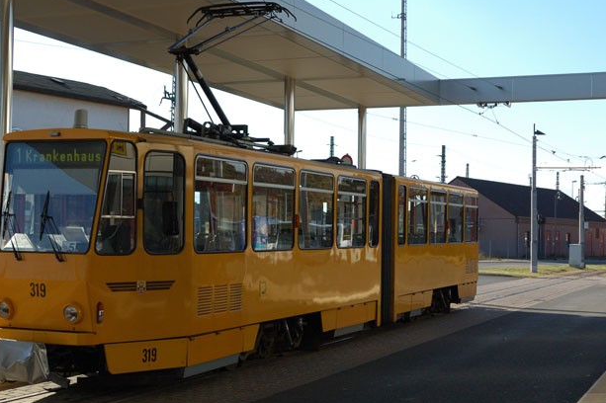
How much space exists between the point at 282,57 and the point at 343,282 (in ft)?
22.0

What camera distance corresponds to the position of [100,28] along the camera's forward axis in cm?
1652

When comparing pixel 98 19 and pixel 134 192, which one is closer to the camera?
pixel 134 192

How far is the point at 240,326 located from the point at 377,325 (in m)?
5.04

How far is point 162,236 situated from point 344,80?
496 inches

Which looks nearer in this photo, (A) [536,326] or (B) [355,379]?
(B) [355,379]

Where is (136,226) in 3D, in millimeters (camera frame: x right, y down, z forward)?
(-1765, 268, 9165)

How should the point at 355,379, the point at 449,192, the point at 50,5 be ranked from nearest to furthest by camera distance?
the point at 355,379 < the point at 50,5 < the point at 449,192

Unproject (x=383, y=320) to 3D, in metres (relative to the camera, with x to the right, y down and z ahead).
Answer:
(1.45, 2.16, 15.66)

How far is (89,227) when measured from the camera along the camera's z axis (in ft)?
29.4

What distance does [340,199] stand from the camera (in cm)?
1374

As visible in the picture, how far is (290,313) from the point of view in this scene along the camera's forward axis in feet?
39.1

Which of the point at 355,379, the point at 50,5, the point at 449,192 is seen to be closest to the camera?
the point at 355,379

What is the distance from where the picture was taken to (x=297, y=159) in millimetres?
12241

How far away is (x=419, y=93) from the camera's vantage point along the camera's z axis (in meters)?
22.7

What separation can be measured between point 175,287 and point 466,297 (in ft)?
40.0

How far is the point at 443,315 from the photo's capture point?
19327 millimetres

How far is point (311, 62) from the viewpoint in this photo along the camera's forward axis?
62.5 feet

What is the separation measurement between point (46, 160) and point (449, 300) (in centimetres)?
1236

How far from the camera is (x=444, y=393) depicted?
386 inches

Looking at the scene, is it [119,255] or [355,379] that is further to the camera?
[355,379]

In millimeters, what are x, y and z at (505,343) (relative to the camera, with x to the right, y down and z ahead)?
(3379, 2365, 14400)

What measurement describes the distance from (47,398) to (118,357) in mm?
1096
